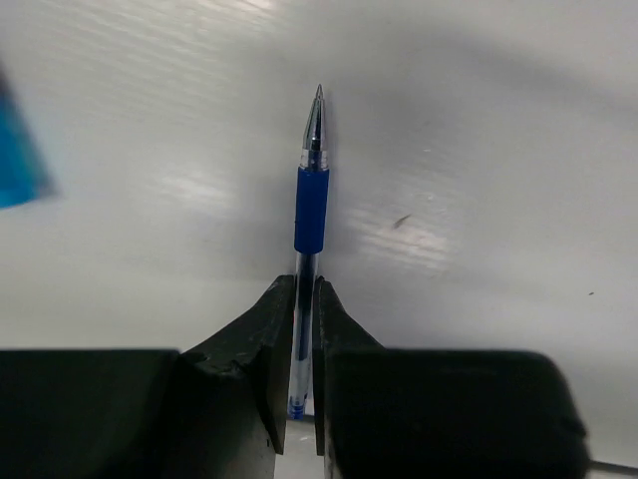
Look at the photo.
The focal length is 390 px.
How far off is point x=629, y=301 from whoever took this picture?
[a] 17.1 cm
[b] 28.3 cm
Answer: a
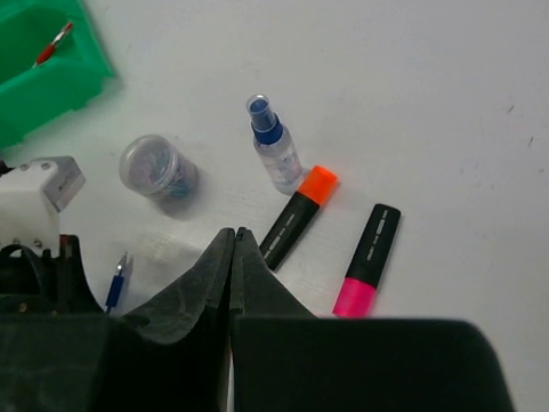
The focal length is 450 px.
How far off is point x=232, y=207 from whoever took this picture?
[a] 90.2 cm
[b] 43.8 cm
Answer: b
